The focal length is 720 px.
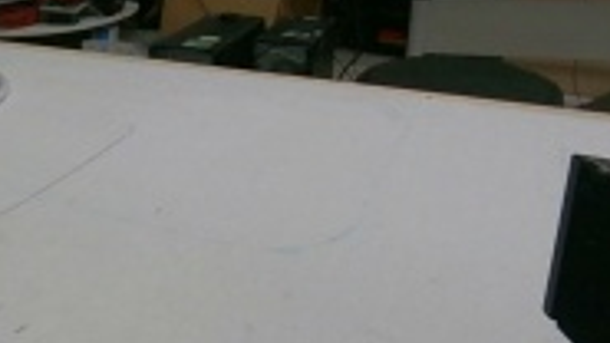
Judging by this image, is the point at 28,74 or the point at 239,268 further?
the point at 28,74

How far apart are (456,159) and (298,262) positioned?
0.12m

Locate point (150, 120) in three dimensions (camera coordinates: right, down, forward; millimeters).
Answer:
(-85, -28, 382)

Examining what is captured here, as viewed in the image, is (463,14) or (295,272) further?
(463,14)

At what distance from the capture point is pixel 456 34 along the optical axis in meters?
1.91

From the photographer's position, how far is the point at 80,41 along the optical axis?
2.86 meters

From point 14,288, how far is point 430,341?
13.4cm

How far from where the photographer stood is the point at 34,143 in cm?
34.3

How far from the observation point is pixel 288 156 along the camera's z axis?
0.34 metres

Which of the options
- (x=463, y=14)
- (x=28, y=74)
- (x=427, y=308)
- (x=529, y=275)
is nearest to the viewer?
(x=427, y=308)

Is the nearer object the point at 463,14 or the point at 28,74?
the point at 28,74

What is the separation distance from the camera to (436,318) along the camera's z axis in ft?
0.77

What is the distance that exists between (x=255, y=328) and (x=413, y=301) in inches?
2.09

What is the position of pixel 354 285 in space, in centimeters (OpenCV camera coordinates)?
(1.5, 3.8, 24.7)

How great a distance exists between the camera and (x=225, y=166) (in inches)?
12.97

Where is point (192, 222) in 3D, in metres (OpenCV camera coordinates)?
(-0.044, 0.020, 0.279)

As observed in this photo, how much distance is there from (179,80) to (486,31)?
1.57 meters

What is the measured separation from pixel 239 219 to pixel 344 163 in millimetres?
75

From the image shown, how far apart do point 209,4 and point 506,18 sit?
1147mm

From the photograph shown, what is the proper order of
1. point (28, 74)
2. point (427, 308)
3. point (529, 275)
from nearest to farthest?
1. point (427, 308)
2. point (529, 275)
3. point (28, 74)

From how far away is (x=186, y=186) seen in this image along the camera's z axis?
308 mm

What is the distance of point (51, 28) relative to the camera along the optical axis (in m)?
2.78

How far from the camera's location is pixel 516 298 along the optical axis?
0.25m
